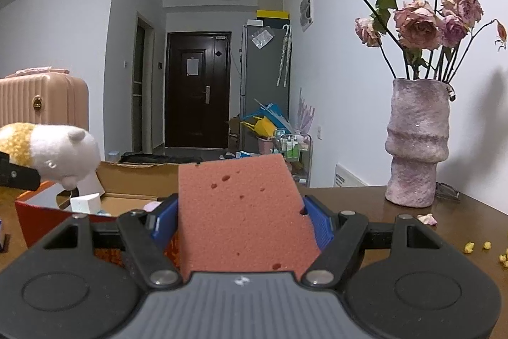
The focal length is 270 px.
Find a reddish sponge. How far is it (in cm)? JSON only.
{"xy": [242, 211], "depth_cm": 12.8}
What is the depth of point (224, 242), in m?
0.114
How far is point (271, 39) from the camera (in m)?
2.885
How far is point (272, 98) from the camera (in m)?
2.996
